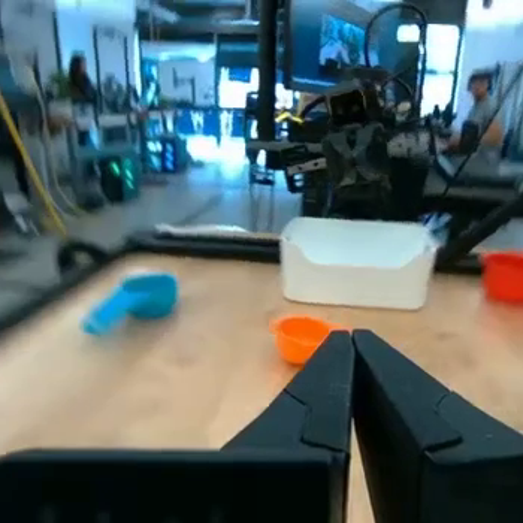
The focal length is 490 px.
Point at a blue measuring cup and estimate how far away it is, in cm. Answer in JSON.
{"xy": [144, 298], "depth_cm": 54.0}
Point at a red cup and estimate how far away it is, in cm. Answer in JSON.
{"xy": [519, 271], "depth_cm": 62.1}
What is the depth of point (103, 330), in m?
0.495
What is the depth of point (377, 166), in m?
0.553
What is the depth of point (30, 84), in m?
4.210
